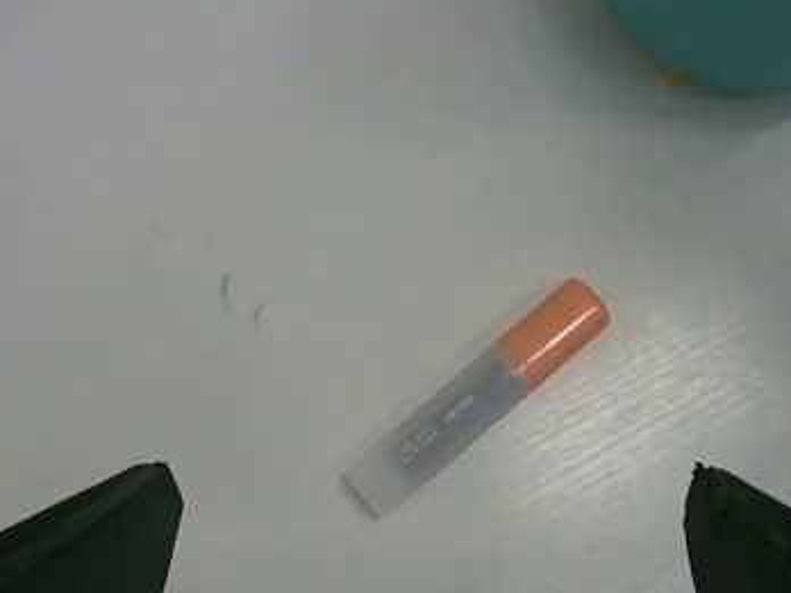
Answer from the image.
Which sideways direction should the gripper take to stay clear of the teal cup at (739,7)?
left
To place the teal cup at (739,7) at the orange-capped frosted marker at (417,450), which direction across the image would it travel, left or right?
left
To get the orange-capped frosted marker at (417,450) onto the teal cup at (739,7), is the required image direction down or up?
up
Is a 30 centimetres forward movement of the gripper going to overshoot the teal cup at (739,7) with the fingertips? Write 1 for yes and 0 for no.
1
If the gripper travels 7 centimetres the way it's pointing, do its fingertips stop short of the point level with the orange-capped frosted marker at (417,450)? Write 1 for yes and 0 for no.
1
